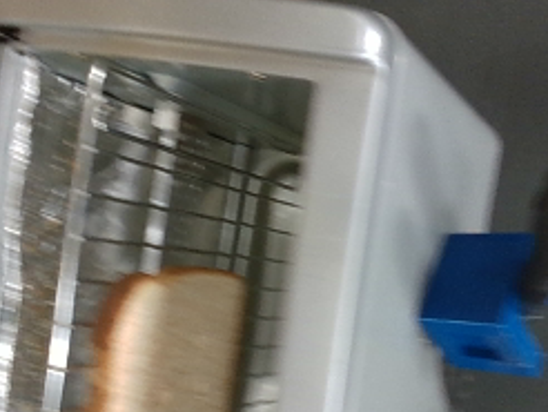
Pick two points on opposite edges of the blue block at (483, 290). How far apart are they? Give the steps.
Physical span: about 6.1 cm
Edge pixels: (483, 234), (483, 368)
Span in pixels = 368 - 234 = 134 px
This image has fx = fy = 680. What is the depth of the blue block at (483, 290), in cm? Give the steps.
Depth = focal length * physical span / span in pixels = 680 * 6.1 / 134 = 31.0 cm
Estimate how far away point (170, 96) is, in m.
0.32
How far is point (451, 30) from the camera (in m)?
0.59
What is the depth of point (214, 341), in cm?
34.5
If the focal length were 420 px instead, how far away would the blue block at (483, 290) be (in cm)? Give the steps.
Depth = focal length * physical span / span in pixels = 420 * 6.1 / 134 = 19.1 cm
